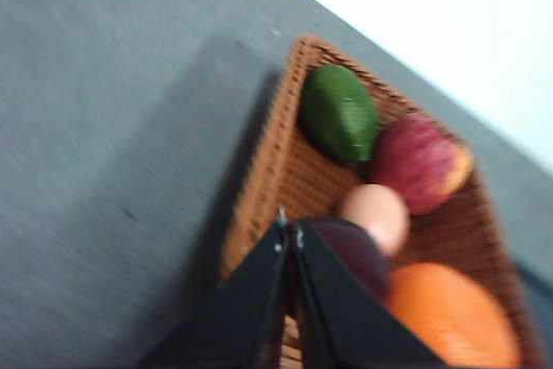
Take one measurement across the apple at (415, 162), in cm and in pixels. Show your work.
Physical size ≈ 7.0 cm
Edge pixels: (381, 135), (454, 193)
Size in pixels = √((454 - 381)² + (193 - 135)²) = 93 px
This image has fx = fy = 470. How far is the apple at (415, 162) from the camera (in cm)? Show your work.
Distance from the camera = focal length × physical size / size in pixels = 470 × 7.0 / 93 = 35.4 cm
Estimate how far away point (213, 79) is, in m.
0.39
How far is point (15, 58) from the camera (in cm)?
28.0
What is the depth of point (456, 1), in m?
0.69
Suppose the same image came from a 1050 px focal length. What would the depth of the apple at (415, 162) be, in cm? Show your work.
Distance from the camera = focal length × physical size / size in pixels = 1050 × 7.0 / 93 = 79.0 cm
